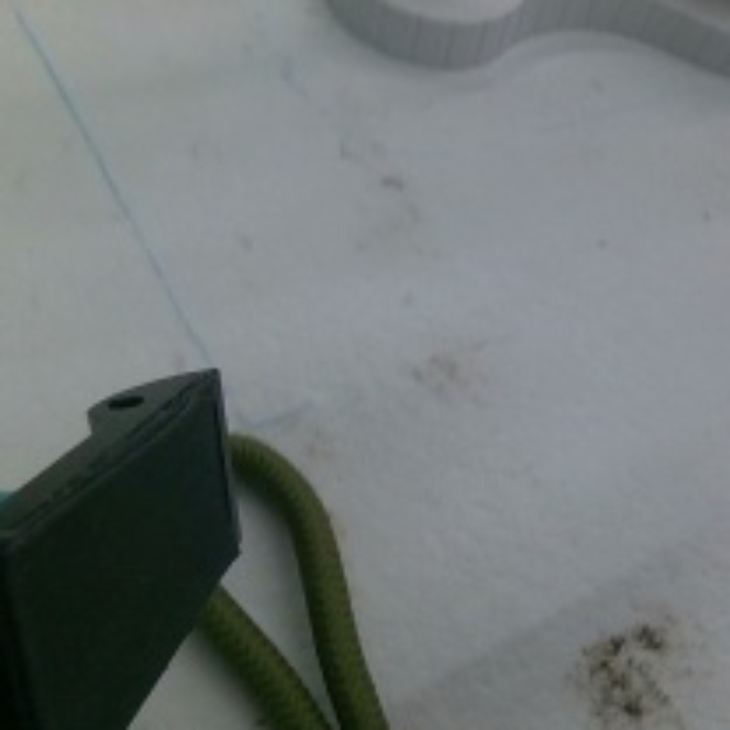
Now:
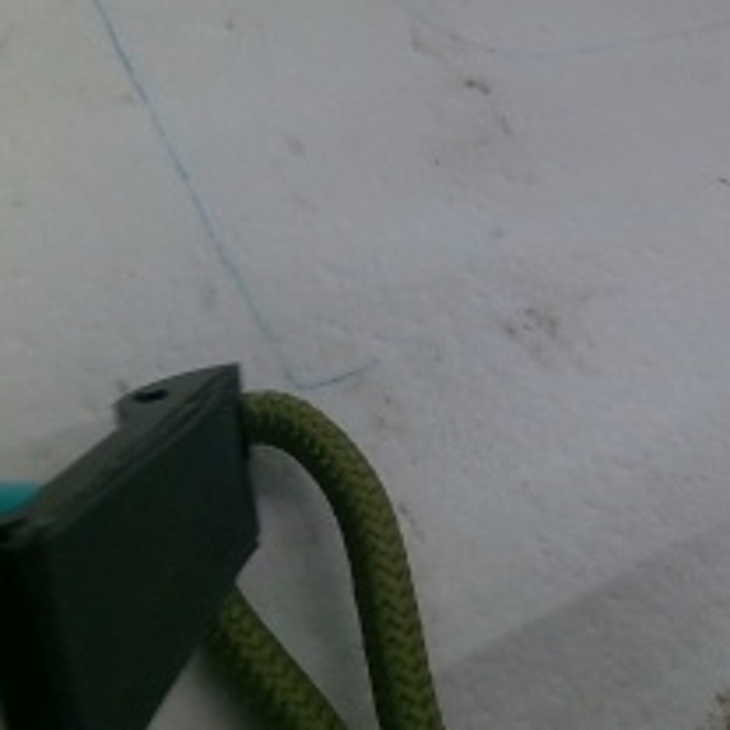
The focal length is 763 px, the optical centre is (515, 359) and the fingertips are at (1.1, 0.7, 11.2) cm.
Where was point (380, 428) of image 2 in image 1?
[312, 455]
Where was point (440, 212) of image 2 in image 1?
[361, 286]
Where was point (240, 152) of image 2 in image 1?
[202, 251]
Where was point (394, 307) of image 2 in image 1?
[324, 362]
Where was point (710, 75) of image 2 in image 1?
[595, 157]
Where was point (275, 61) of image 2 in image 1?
[230, 178]
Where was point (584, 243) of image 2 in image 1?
[480, 303]
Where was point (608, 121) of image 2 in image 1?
[504, 202]
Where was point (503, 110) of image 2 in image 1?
[415, 201]
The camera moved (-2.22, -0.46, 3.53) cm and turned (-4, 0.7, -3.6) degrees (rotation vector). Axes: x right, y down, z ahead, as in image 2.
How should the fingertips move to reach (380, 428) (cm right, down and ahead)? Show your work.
Same point in image 1: (312, 455)
Lens distortion: small
Corrected for the turn = (312, 455) rotated by (4, -0.7, 3.6) degrees = (299, 388)
Shift in x = 299 − 380 = -81 px
Pixels from centre = 299 − 515 = -216 px
Depth = (focal length × move right − pixels from centre × move ahead) ÷ shift = (763 × (-2.22) − (-216) × 3.53) ÷ (-81) = (-1693.86 − (-762.48)) ÷ (-81) = -931.38 ÷ (-81) = 11.5 cm
Right of the camera = (x − centre x) × depth ÷ focal length = (380 − 515) × 11.5 ÷ 763 = -2.0 cm
Down from the camera = (y − centre y) × depth ÷ focal length = (428 − 359) × 11.5 ÷ 763 = 1.0 cm
From the fingertips = (right, down, depth) − fingertips = (-2.0, 1.0, 11.5) − (1.1, 0.7, 11.2) = (-3.1, 0.3, 0.3) cm
Between the fingers? maybe
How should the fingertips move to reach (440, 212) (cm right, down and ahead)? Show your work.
Same point in image 1: (361, 286)
Lens distortion: small
Corrected for the turn = (361, 286) rotated by (4, -0.7, 3.6) degrees = (356, 222)
Shift in x = 356 − 440 = -84 px
Pixels from centre = 356 − 515 = -159 px
Depth = (focal length × move right − pixels from centre × move ahead) ÷ shift = (763 × (-2.22) − (-159) × 3.53) ÷ (-84) = (-1693.86 − (-561.27)) ÷ (-84) = -1132.59 ÷ (-84) = 13.5 cm
Right of the camera = (x − centre x) × depth ÷ focal length = (440 − 515) × 13.5 ÷ 763 = -1.3 cm
Down from the camera = (y − centre y) × depth ÷ focal length = (212 − 359) × 13.5 ÷ 763 = -2.6 cm
From the fingertips = (right, down, depth) − fingertips = (-1.3, -2.6, 13.5) − (1.1, 0.7, 11.2) = (-2.4, -3.3, 2.3) cm
Between the fingers? no
